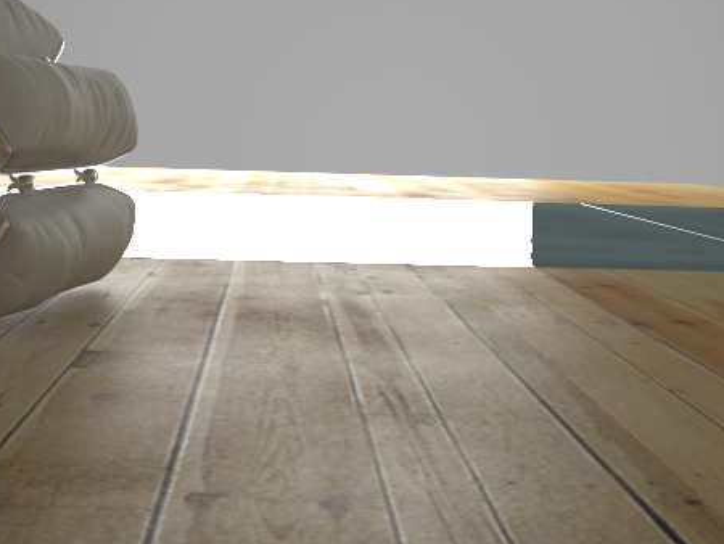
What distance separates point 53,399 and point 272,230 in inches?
78.2

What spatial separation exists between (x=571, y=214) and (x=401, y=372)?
114 inches

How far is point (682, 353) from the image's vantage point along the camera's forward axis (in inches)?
60.6

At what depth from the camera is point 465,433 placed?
1101 mm

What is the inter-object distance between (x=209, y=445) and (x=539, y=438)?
247mm

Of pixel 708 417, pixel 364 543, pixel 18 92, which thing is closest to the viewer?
pixel 364 543

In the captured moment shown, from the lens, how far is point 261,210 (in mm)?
3954

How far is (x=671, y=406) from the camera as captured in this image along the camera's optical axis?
1.23 m

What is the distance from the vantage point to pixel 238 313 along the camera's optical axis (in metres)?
1.76

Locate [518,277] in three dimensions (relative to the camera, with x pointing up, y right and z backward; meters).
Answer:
(-0.01, 0.25, -2.30)

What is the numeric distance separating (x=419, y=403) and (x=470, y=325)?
1.64 ft

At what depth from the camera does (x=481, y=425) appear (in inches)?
44.6

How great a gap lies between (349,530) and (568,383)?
538mm

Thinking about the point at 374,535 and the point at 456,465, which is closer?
the point at 374,535

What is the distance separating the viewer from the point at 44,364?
1.36 m

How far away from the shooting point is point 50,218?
1.61 meters

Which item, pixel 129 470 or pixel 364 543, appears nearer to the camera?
pixel 364 543

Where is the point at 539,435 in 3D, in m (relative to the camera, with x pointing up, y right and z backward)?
(-0.12, 0.14, -1.10)

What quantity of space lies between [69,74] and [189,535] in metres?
0.98

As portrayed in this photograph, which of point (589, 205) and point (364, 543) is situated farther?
point (589, 205)

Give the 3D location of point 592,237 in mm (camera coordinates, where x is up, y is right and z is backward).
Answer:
(80, 529, -3268)

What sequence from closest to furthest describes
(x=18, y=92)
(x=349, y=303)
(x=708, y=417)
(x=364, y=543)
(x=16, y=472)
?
(x=364, y=543)
(x=16, y=472)
(x=708, y=417)
(x=18, y=92)
(x=349, y=303)

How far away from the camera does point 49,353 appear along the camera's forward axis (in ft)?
4.66
